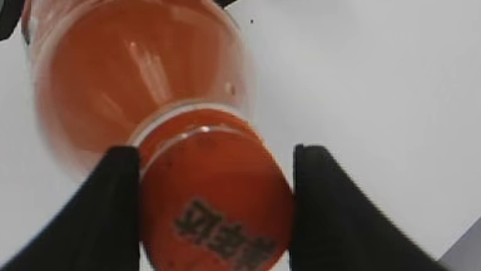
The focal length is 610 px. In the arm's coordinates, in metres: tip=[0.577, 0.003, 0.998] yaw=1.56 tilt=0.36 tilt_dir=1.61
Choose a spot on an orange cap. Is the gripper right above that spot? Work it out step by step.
Orange cap: at (216, 222)
Going straight down, the gripper lands at: (218, 196)
Offset right in the image ≈ -0.005 m
Offset up in the image ≈ 0.004 m
Image right, in the arm's axes = (cos(yaw), sin(yaw)) = (cos(1.56), sin(1.56)) = (0.011, 1.000)
Image up, in the arm's axes = (-sin(yaw), cos(yaw)) = (-1.000, 0.011)
Move = offset right * image right + offset up * image up = -0.005 * (0.011, 1.000) + 0.004 * (-1.000, 0.011) = (-0.004, -0.005) m
New position = tip + move = (0.577, 0.003) + (-0.004, -0.005) = (0.573, -0.002) m
Distance to move = sqrt((-0.004)^2 + (-0.005)^2) = 0.006 m
Lined up (within 0.02 m)? 0.006 < 0.02, so yes
